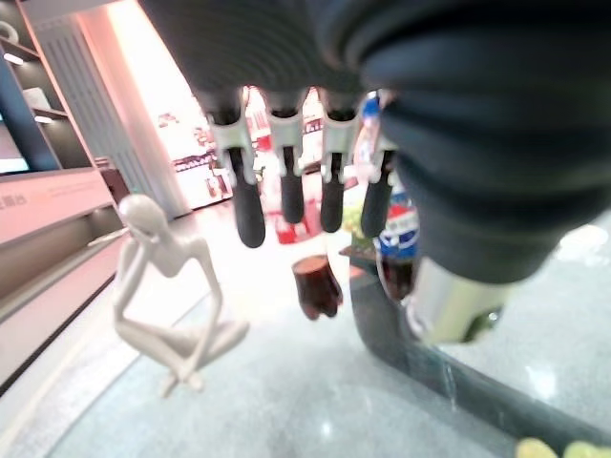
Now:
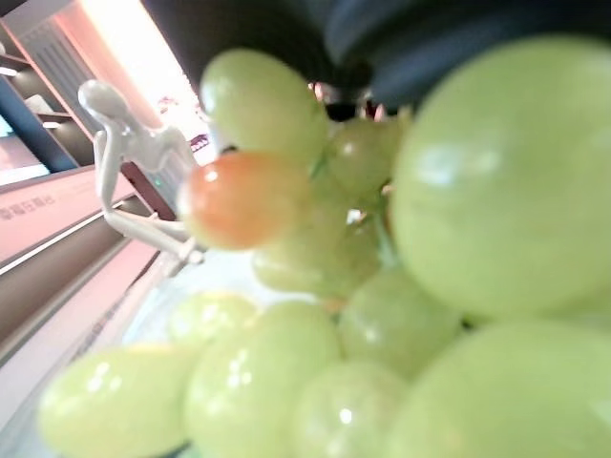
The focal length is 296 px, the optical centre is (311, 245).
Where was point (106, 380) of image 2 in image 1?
out of view
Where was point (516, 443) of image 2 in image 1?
out of view
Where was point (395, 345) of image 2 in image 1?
out of view
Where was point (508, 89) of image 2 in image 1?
out of view
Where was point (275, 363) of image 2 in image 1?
out of view
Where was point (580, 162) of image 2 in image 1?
out of view
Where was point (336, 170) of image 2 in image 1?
out of view
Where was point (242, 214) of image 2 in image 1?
out of view
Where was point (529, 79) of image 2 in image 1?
out of view
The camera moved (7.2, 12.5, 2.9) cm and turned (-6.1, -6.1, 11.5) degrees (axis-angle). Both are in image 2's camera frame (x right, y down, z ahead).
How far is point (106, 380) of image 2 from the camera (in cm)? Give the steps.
Match in image 1: out of view, so can't triangulate
Depth ≈ 6.3 cm
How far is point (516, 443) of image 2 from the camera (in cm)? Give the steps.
Match in image 1: out of view, so can't triangulate
Depth ≈ 4.6 cm
